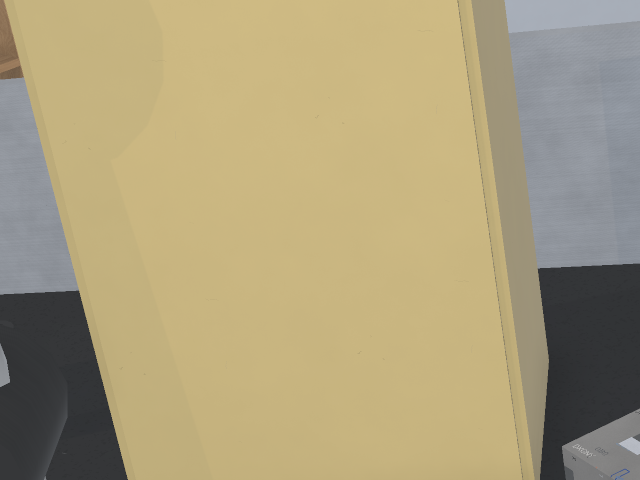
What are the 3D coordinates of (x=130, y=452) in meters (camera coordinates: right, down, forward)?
(-0.125, 0.140, 1.016)

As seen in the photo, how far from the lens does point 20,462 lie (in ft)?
2.86

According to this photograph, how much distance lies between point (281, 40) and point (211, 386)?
0.24 metres

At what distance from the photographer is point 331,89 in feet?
2.90

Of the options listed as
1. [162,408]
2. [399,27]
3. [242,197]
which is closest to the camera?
[399,27]

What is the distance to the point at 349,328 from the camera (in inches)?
37.30

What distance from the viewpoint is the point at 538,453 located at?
1.01 metres

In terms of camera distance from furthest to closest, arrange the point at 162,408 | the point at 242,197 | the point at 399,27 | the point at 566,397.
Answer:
the point at 566,397
the point at 162,408
the point at 242,197
the point at 399,27

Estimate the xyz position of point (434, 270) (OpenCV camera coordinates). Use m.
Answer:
(0.069, 0.018, 0.920)

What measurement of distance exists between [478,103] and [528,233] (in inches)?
8.49

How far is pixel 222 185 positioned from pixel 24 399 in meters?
0.17

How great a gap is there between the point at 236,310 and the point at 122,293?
73 millimetres

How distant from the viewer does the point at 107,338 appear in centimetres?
98.1

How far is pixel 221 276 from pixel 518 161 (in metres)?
0.23

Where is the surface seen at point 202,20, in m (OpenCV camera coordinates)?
(-0.067, -0.125, 0.878)

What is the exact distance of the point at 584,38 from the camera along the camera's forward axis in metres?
1.53

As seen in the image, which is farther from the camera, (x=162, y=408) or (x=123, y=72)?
(x=162, y=408)

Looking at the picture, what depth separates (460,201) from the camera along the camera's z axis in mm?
898

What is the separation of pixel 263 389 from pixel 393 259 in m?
0.13

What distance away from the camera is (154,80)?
2.949 feet

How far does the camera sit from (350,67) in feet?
2.87
